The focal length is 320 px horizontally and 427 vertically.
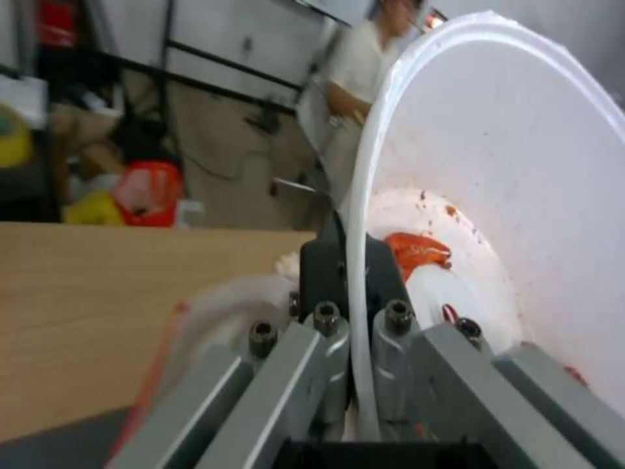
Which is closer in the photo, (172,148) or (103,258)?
(103,258)

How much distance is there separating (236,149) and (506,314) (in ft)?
7.80

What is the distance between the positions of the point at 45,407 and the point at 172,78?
2.55 meters

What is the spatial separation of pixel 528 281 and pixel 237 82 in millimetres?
2897

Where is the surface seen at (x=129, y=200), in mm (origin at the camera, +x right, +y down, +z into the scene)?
(-767, -110, 1324)

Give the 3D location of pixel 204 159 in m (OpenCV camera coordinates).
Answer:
(-0.740, -0.389, 2.177)

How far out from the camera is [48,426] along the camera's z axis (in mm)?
373

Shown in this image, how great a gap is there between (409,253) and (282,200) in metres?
2.17

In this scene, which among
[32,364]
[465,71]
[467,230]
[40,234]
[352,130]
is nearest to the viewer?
[465,71]

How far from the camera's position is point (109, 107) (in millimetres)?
1738

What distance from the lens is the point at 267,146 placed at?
2699mm

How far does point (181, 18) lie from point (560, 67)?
2.76 metres

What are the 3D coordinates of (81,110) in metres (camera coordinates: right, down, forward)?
(-1.158, -0.469, 1.574)

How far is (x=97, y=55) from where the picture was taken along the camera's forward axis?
1.93m

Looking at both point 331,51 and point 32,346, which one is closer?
point 32,346

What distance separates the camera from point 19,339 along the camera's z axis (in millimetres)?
409

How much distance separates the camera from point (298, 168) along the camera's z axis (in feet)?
8.93

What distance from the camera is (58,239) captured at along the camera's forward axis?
51.0 cm

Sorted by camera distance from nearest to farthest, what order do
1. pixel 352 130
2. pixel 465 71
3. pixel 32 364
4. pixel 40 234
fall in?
pixel 465 71 < pixel 32 364 < pixel 40 234 < pixel 352 130

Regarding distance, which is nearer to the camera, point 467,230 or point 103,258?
point 467,230

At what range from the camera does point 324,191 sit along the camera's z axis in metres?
2.44

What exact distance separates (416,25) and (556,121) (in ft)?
6.12

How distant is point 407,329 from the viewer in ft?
0.32
